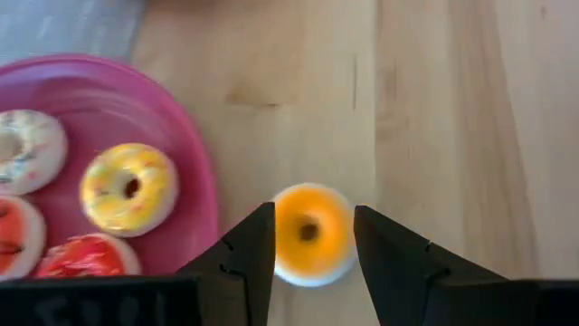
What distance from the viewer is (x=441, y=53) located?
0.211m

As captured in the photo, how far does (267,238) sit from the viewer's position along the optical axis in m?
0.081

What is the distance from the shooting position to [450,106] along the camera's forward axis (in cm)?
20.1

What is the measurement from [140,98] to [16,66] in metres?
0.072

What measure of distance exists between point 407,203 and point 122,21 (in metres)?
0.244

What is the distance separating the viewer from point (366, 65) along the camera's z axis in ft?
0.685

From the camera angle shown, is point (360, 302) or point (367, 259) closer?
point (367, 259)

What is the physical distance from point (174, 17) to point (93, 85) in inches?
3.05

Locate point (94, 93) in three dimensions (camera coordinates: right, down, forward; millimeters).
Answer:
(-128, -47, 187)

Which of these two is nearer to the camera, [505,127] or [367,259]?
[367,259]

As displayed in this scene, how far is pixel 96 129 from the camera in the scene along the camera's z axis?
0.192 metres

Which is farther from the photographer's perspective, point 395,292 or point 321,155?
point 321,155

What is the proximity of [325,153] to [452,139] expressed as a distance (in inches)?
3.40

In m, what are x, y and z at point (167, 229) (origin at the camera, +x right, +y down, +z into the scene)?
(-0.076, 0.039, 0.178)

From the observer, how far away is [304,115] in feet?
0.652

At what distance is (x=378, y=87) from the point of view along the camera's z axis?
20.5 centimetres

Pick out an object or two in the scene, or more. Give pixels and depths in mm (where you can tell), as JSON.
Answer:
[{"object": "dark pink plate", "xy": [195, 163]}, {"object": "bare desk", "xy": [434, 108], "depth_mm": 201}, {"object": "orange donut", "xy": [311, 233]}]

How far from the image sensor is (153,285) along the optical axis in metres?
0.035
